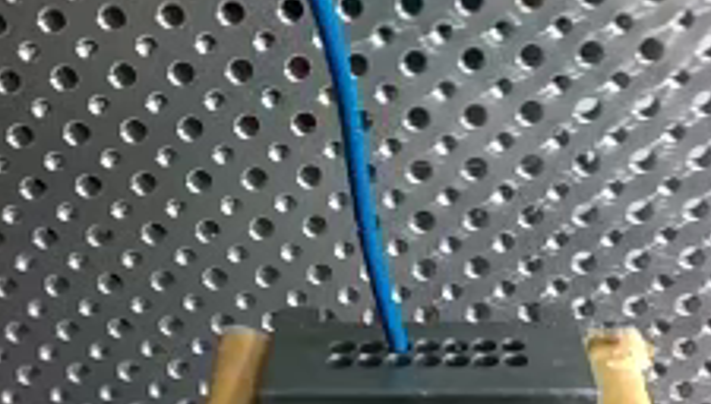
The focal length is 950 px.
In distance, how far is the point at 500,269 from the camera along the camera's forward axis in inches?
13.57

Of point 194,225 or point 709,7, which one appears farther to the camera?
point 194,225

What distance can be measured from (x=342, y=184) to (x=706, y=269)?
0.445ft

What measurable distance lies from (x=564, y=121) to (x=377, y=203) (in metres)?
0.07

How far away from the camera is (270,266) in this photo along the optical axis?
0.36 m

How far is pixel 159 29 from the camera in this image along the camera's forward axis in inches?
12.70

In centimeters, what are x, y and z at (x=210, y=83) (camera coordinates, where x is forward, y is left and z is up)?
(33.0, 4.9, 4.0)

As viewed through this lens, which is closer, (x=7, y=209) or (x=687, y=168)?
(x=687, y=168)

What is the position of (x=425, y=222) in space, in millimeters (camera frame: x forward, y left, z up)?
(348, -26, -8)

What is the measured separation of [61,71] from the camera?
337mm

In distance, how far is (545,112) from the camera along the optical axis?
32.0 cm

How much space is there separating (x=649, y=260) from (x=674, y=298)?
0.061 ft

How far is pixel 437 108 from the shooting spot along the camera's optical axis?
1.061 ft

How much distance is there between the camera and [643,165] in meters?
0.33

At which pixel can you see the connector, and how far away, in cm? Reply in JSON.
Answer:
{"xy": [425, 396], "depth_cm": 9.7}

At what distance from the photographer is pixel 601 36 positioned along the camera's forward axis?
1.011 feet

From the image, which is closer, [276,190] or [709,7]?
[709,7]

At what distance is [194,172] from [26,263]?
0.08 m
